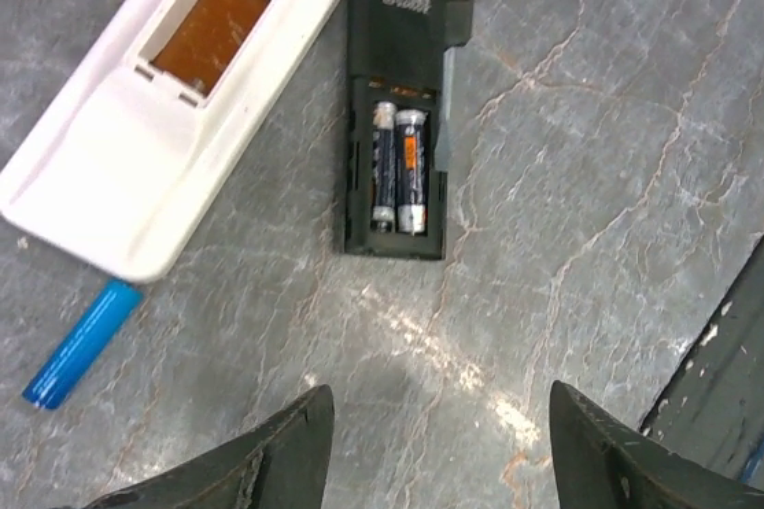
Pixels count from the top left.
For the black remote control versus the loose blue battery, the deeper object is the black remote control.
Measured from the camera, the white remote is 6 inches away.
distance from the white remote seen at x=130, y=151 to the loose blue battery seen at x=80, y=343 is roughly 2 inches
